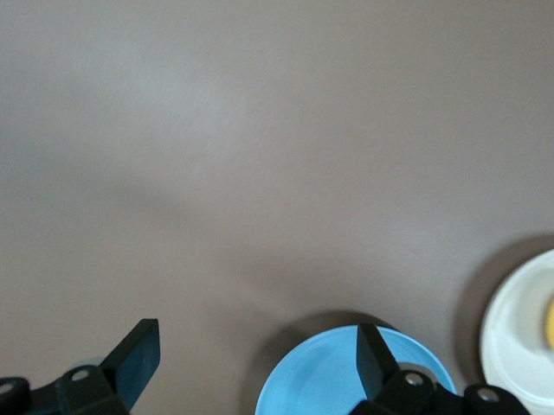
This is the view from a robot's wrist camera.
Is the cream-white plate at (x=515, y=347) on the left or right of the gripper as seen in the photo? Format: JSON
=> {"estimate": "right"}
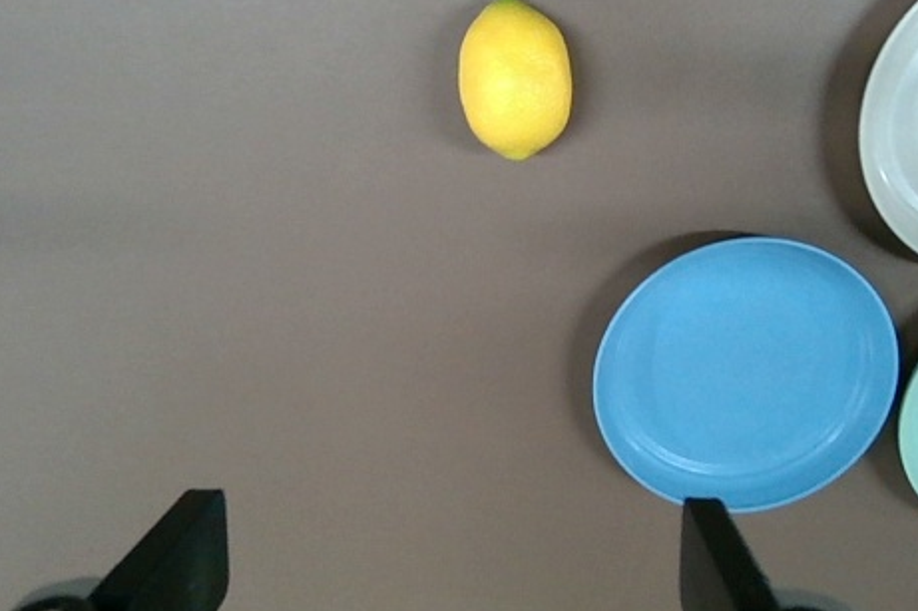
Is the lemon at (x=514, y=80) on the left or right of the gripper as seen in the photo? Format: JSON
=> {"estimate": "right"}
